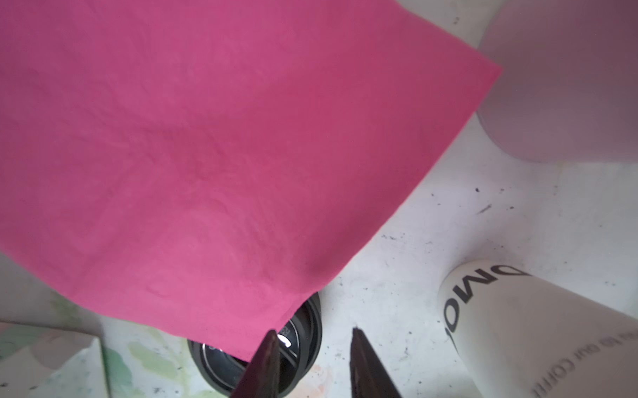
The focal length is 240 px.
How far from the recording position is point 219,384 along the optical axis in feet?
0.494

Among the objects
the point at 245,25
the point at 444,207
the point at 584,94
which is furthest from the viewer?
the point at 444,207

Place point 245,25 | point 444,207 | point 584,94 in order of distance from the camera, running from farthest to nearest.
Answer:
point 444,207 → point 245,25 → point 584,94

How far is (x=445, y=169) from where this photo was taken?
0.167m

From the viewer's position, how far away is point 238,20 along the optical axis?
0.387ft

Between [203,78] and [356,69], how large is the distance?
0.080 m

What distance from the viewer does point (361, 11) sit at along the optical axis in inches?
4.88

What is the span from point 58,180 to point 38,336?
0.145 m

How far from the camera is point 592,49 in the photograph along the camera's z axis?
8.7cm

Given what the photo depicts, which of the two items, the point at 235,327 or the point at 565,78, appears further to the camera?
the point at 235,327

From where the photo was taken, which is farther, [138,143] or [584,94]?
[138,143]

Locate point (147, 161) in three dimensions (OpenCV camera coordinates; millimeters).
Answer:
(-92, -19, 125)

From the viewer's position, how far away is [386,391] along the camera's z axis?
0.201 ft

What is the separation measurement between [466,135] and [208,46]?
0.165m

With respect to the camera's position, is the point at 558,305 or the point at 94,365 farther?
the point at 94,365

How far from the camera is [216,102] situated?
126 millimetres

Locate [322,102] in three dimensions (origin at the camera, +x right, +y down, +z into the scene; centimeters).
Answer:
(0.2, -4.8, 12.8)

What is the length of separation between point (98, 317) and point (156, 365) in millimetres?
59

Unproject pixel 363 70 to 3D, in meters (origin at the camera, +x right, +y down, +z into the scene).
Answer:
(0.023, -0.063, 0.127)

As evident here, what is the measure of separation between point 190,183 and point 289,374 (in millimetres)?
128

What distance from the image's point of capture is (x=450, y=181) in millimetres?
168

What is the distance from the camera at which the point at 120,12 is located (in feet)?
0.376
